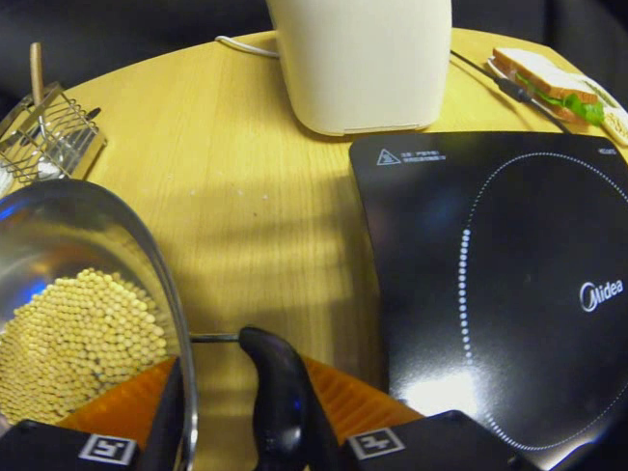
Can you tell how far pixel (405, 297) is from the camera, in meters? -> 0.139 m.
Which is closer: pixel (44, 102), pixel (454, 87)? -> Pixel (44, 102).
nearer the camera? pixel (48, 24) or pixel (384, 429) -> Pixel (384, 429).
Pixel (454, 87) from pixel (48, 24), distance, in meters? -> 0.739 m.
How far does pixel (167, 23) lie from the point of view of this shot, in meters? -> 0.433 m.
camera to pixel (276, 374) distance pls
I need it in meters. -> 0.114 m.
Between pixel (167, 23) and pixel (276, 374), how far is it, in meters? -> 0.684 m.
